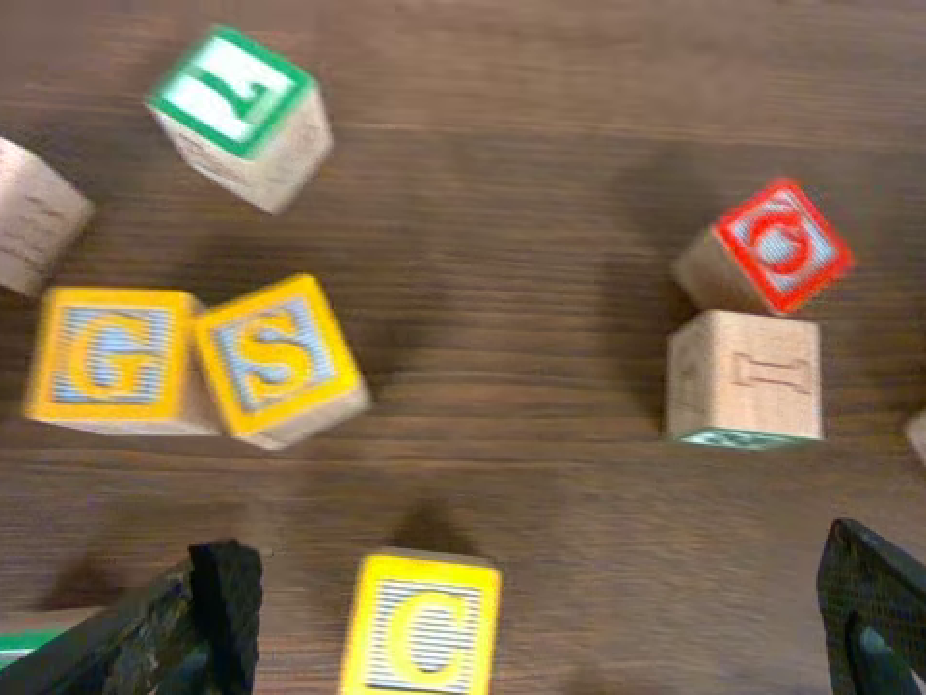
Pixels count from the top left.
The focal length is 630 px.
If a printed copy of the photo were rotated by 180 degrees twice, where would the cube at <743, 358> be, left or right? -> right
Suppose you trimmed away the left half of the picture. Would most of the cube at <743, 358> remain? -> yes
